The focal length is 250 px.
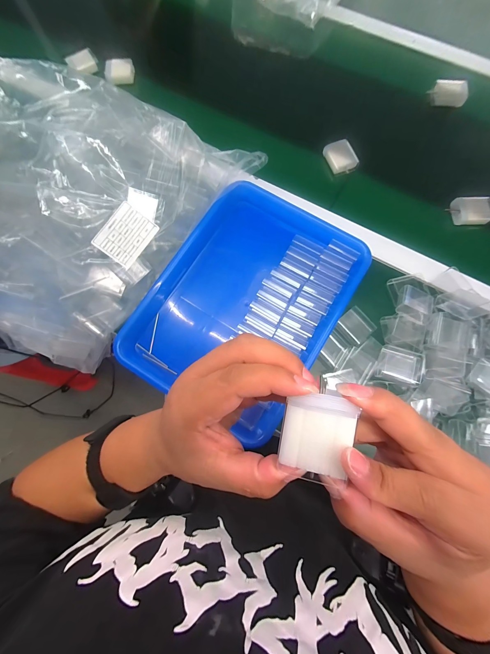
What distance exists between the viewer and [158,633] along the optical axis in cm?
15.3

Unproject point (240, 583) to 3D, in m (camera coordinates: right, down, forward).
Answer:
(-0.003, 0.196, 0.195)

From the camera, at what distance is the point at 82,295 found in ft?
1.126

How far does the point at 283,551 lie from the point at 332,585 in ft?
0.153

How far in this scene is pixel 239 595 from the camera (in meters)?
0.185

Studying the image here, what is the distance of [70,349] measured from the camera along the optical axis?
1.209 ft

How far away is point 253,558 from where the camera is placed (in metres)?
0.227

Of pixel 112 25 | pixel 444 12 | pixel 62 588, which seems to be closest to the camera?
pixel 62 588

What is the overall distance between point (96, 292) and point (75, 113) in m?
0.253

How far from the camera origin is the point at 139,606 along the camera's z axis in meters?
0.165

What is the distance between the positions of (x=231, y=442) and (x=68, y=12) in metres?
1.475

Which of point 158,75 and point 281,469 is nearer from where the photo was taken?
point 281,469

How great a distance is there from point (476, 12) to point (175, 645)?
42.27 inches

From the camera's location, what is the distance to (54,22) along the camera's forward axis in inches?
36.25

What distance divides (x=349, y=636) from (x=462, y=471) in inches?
6.39

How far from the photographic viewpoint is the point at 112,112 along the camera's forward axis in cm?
36.7

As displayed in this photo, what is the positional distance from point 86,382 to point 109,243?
0.845 m

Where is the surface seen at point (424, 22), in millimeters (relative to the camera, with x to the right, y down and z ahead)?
(374, -634, 531)

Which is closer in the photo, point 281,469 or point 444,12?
point 281,469

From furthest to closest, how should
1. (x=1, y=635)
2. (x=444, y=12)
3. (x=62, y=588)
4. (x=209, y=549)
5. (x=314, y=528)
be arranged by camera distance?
(x=444, y=12), (x=314, y=528), (x=209, y=549), (x=62, y=588), (x=1, y=635)

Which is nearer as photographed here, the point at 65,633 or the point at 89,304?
the point at 65,633

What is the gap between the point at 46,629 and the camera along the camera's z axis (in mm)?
150

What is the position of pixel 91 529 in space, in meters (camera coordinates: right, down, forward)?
(-0.146, 0.192, 0.242)
